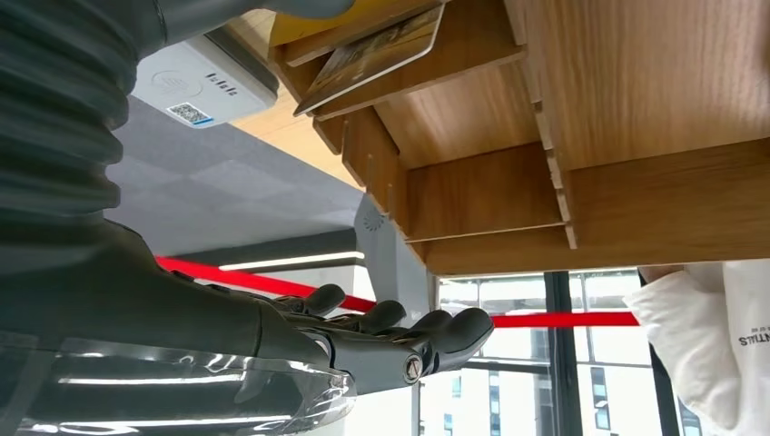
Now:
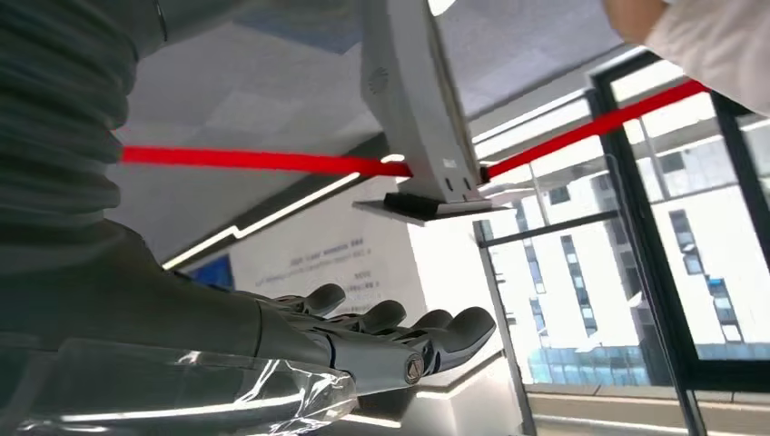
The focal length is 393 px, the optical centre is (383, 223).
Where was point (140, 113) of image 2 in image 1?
[131, 148]
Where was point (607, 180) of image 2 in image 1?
[545, 336]
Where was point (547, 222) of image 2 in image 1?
[481, 357]
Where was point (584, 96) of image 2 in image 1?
hidden
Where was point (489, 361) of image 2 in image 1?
out of view
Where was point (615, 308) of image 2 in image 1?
out of view
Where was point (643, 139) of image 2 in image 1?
[582, 306]
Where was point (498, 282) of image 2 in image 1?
[422, 402]
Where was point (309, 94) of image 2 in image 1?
[300, 182]
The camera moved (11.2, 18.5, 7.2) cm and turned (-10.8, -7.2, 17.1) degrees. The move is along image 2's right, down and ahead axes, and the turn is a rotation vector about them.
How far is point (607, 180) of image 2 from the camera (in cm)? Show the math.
Same point in image 1: (545, 336)
Lens distortion: small
Without the rotation = (545, 336) rotated by (10.8, 7.2, -17.1) degrees = (618, 203)
Disparity in y = 203 - 180 = 23 px
Pixels from centre = 203 - 223 = -20 px
Depth = (focal length * move down - pixels from centre * move ahead) / disparity = (393 * 18.5 - (-20) * 7.2) / 23 = (7270.5 - (-144)) / 23 = 7414.5 / 23 = 322.4 cm
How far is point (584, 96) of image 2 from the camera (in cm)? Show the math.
Same point in image 1: hidden, so can't triangulate
Depth by eye ≈ 315.6 cm
